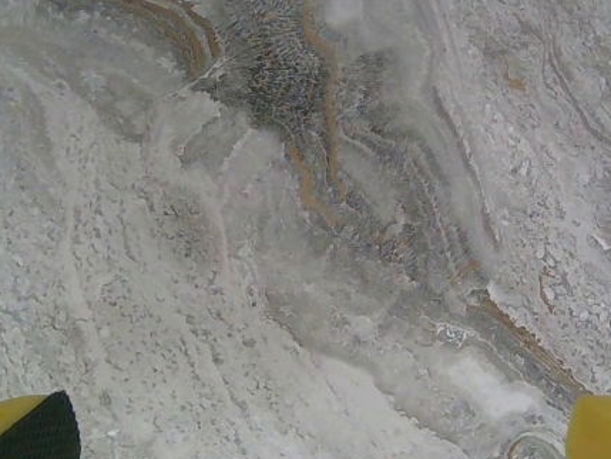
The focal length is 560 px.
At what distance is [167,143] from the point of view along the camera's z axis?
0.165m

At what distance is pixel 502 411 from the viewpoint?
19.1 centimetres

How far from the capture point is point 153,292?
16.3 centimetres

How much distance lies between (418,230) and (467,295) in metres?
0.029

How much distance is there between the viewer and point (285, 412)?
17.3cm

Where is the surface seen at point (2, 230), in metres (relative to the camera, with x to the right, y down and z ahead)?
(-0.084, 0.000, 0.154)

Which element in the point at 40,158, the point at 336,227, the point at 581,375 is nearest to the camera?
the point at 40,158

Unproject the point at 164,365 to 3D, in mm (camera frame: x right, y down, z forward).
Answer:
(-41, 40, 164)

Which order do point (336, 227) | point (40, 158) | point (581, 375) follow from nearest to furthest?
1. point (40, 158)
2. point (336, 227)
3. point (581, 375)

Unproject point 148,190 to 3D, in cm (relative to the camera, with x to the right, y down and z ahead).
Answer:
(-4.6, -1.2, 16.4)

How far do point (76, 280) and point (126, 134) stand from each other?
0.144 ft

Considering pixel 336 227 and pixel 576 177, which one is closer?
pixel 336 227

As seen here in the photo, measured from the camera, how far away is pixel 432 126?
0.187 metres

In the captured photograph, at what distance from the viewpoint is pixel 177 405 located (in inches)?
6.48

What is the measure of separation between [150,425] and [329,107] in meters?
0.110

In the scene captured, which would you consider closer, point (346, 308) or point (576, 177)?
point (346, 308)

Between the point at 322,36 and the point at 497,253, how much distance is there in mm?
94

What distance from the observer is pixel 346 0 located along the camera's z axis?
0.592ft

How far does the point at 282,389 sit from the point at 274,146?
0.075 metres

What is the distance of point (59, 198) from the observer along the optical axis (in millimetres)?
158

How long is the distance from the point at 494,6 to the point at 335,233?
0.328ft

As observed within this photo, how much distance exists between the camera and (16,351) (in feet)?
0.505
